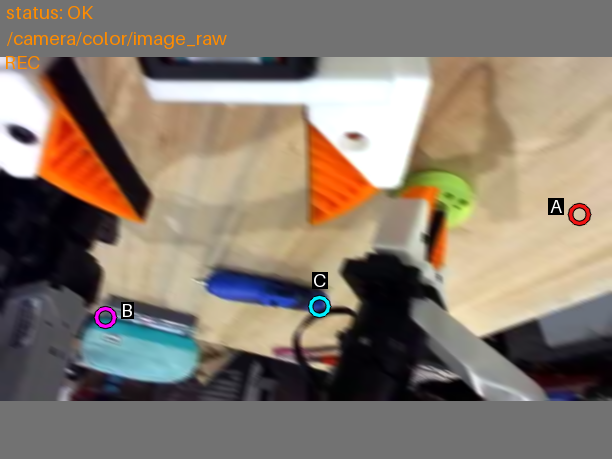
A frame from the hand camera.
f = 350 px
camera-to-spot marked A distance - 16 inches
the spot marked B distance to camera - 29 inches
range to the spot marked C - 23 inches
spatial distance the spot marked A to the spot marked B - 33 inches
